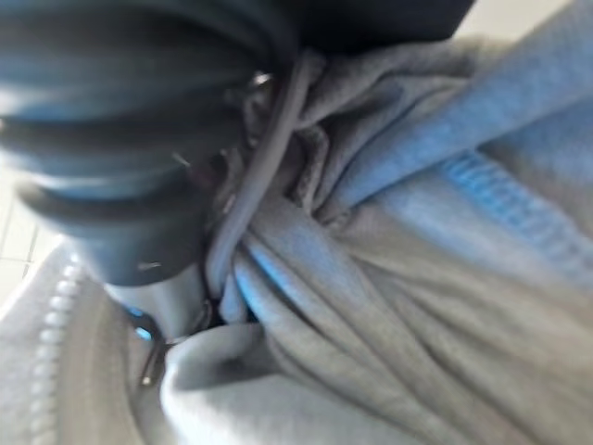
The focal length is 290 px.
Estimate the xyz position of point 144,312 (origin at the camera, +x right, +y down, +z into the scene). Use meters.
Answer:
(-0.037, 0.021, 0.079)

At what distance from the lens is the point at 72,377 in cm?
7.9

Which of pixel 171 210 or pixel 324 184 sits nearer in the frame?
pixel 171 210

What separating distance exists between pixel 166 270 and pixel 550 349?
0.09 m

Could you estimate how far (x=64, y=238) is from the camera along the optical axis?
61mm

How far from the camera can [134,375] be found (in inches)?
3.42

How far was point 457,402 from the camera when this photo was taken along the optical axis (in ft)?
0.21

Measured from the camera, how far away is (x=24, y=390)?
7.5cm

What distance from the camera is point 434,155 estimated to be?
72 mm

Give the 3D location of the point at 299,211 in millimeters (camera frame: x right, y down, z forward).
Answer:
(5, -7, 77)

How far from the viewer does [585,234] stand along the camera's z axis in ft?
0.22

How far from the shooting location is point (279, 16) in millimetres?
56

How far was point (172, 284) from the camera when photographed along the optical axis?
7.3cm

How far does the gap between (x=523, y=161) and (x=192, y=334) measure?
99mm

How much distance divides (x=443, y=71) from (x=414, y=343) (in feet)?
0.24

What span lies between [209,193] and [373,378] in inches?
2.24

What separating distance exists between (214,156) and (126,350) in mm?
65

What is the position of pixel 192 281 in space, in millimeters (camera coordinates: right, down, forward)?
(-23, 12, 75)

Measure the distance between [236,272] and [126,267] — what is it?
2.6 cm
